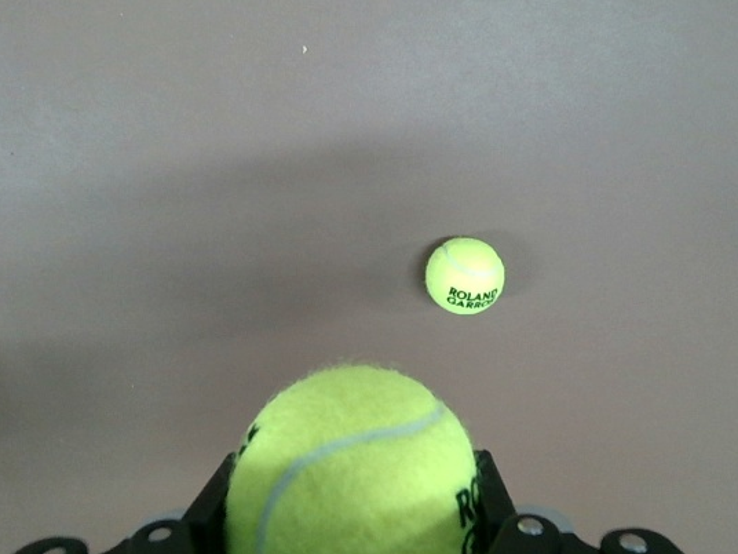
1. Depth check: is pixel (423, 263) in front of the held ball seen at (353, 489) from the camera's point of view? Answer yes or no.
no
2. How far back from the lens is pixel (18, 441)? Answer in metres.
0.584 metres
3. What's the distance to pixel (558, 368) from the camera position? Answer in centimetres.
51.8 centimetres
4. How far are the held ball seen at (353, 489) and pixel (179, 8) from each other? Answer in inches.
17.7 inches
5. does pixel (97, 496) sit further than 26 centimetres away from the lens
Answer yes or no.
yes
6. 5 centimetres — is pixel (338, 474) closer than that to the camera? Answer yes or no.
no
